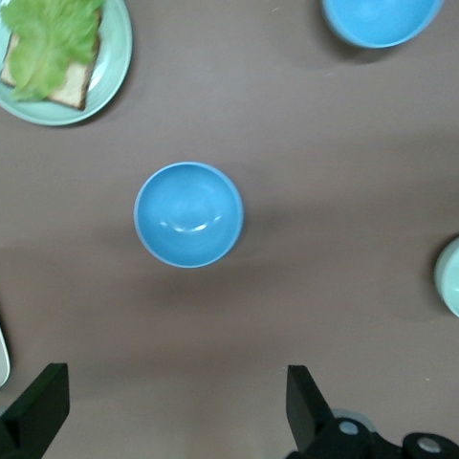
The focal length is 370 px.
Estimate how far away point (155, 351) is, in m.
0.571
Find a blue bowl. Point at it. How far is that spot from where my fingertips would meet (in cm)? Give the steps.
Where the fingertips would meet: at (179, 373), depth ≈ 16.4 cm
Blue bowl: at (187, 209), depth ≈ 51.0 cm
Forward = object depth - fingertip depth = 51.0 - 16.4 = 34.6 cm
Right of the fingertips ≈ -1.0 cm
Down from the fingertips ≈ -9.5 cm
Distance = √(forward² + right² + down²) = √(34.6² + (-1.0)² + (-9.5)²) = 35.9 cm
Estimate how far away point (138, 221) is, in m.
0.476
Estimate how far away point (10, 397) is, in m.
0.590
